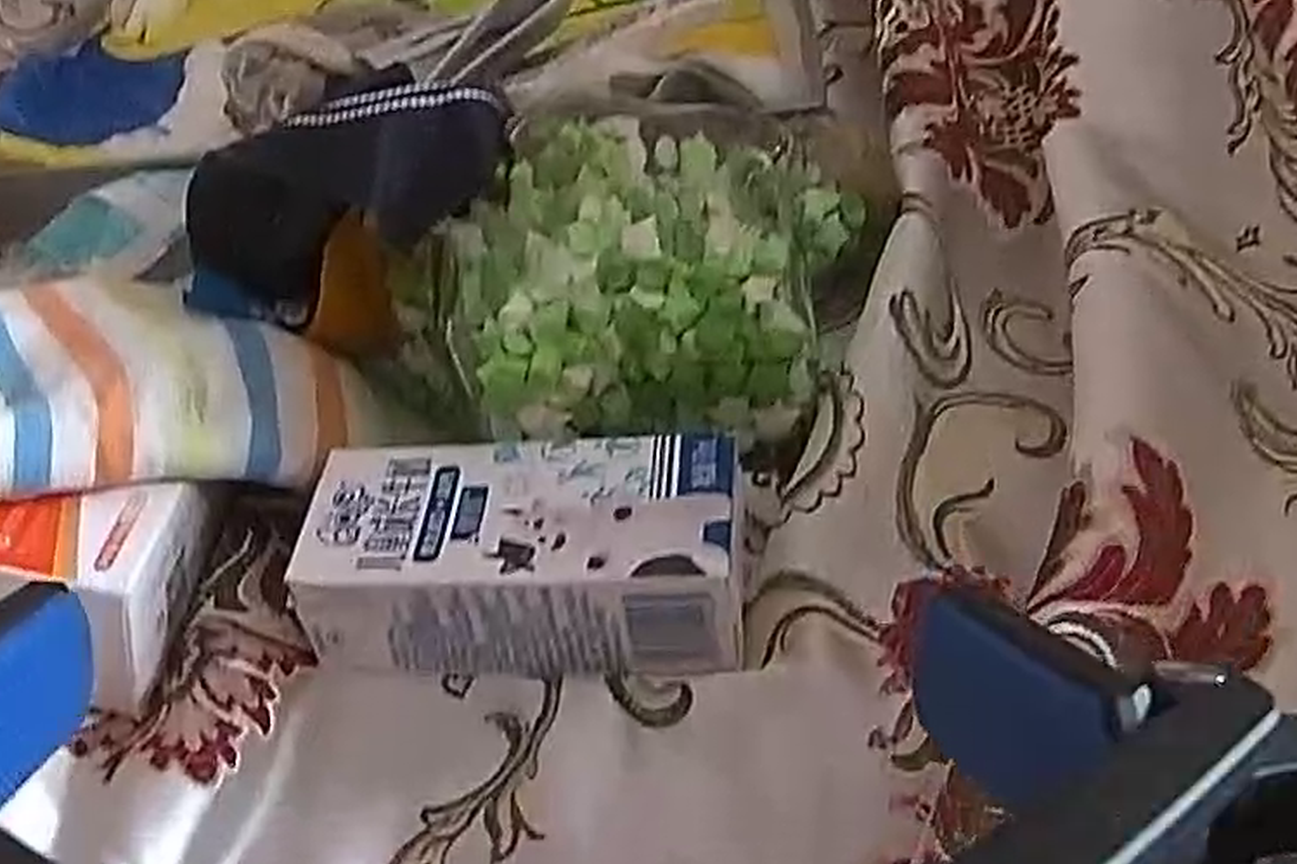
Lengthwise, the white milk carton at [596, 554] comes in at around 11.4 centimeters.
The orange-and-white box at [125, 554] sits 30.7 centimeters from the camera.
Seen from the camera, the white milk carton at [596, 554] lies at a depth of 30.5 centimeters.
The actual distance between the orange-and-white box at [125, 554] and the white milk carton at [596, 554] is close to 11.7 centimeters.
